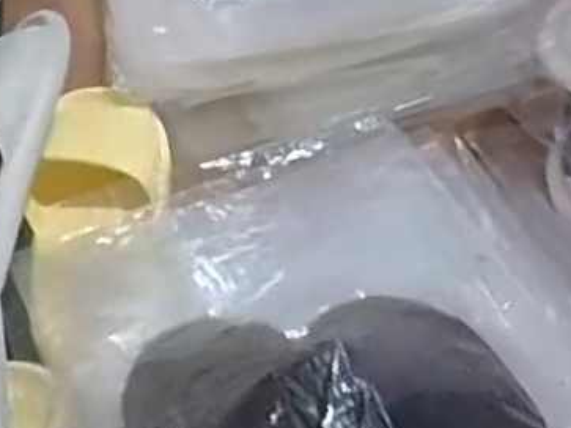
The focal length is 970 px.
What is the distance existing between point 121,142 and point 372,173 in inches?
7.16

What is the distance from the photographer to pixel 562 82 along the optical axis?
24.72 inches

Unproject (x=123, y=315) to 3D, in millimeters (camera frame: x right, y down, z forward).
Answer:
(-103, 65, 614)

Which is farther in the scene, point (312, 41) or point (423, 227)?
point (312, 41)

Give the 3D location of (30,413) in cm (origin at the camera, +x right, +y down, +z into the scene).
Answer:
(-15.2, 11.9, 57.1)

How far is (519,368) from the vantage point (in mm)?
563

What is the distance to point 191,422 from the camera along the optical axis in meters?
0.479

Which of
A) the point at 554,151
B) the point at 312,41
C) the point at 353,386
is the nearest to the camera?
the point at 353,386

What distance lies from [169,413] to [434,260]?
0.760 ft

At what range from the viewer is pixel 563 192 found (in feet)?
2.169

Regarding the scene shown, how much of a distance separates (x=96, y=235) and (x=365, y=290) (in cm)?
18.3

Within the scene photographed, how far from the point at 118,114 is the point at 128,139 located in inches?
1.16

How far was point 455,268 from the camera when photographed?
639 mm

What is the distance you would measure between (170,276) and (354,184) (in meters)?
0.145

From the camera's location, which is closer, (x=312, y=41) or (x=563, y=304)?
(x=563, y=304)

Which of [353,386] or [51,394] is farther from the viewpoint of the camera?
[51,394]

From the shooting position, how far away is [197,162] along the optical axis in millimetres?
699

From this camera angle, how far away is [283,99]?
2.487 feet

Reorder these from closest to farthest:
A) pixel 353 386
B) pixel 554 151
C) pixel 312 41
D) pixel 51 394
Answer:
pixel 353 386
pixel 51 394
pixel 554 151
pixel 312 41

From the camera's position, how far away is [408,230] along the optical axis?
658mm

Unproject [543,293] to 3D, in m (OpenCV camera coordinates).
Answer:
(0.162, 0.050, 0.614)

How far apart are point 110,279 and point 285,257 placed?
115 mm

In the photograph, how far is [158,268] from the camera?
63.8 centimetres
